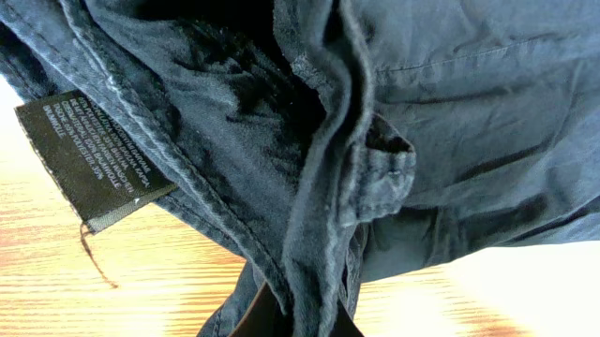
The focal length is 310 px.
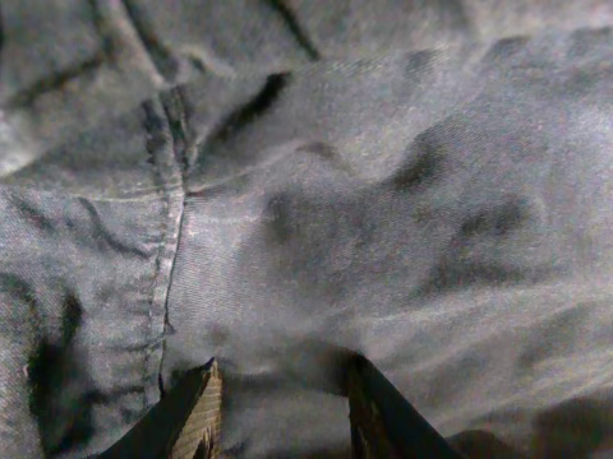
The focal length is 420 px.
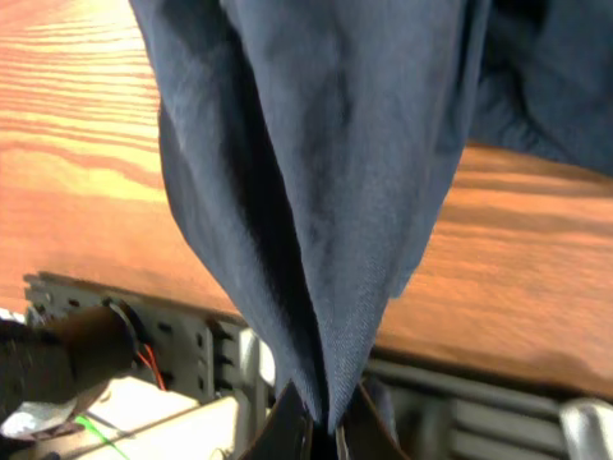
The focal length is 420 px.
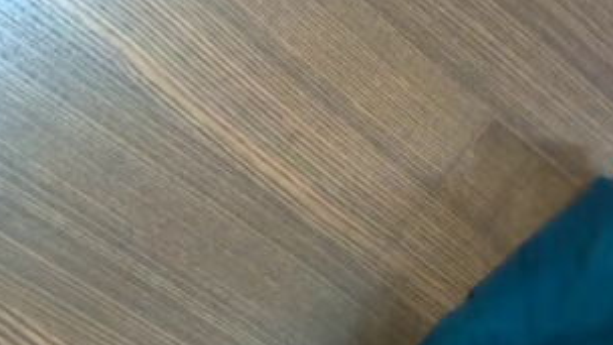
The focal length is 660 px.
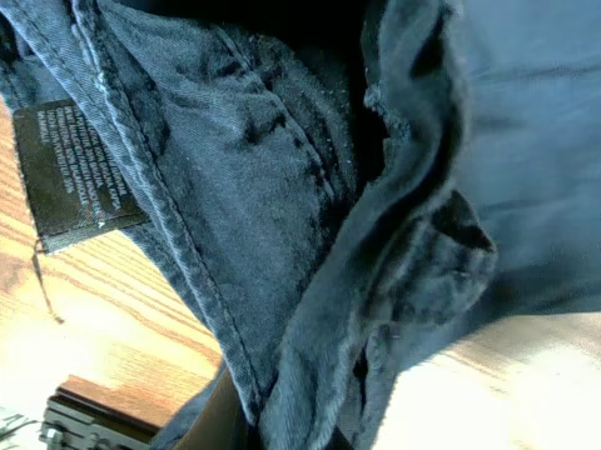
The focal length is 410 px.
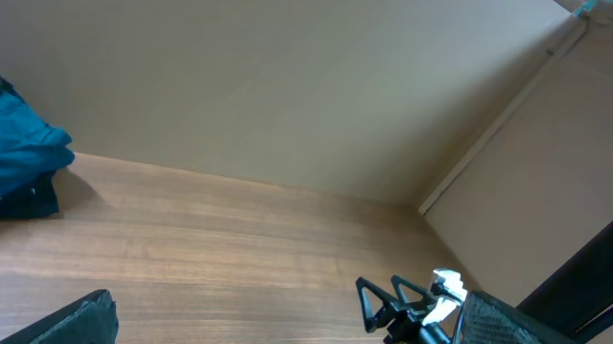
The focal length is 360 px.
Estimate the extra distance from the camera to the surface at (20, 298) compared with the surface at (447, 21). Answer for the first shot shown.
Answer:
Approx. 1.5 inches
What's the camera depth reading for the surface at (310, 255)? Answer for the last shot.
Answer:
Approx. 34.2 inches
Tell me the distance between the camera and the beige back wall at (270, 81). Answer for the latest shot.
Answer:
Approx. 34.3 inches
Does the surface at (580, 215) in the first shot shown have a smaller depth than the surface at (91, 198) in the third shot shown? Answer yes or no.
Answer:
Yes
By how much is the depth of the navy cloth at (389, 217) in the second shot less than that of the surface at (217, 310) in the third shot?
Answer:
9.5 inches
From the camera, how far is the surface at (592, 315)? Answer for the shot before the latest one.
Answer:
Approx. 13.9 inches
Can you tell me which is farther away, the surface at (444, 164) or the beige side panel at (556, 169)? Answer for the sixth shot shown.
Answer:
The surface at (444, 164)
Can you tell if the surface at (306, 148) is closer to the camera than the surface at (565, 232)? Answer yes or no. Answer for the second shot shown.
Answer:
Yes
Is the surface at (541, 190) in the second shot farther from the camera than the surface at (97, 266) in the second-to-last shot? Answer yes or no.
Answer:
No
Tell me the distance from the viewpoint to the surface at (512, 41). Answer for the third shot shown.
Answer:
Approx. 7.9 inches
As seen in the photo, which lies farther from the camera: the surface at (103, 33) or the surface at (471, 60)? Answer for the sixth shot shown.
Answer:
The surface at (471, 60)
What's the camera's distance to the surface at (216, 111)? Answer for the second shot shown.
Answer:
Approx. 3.1 inches
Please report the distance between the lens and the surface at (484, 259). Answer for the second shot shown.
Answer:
Approx. 4.1 inches
